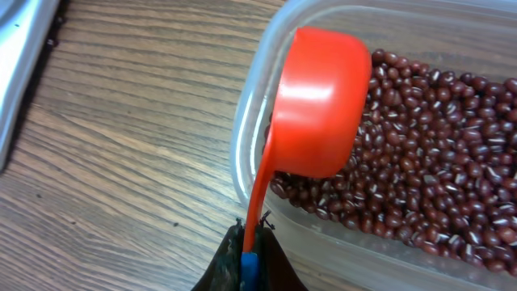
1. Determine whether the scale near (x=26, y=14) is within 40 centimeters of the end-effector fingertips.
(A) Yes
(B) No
A
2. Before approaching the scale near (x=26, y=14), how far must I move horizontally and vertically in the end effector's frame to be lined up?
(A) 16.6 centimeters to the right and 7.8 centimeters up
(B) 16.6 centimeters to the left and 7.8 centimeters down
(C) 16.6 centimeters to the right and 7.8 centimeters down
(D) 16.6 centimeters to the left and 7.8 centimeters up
D
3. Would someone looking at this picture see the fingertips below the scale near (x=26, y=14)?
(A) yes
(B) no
A
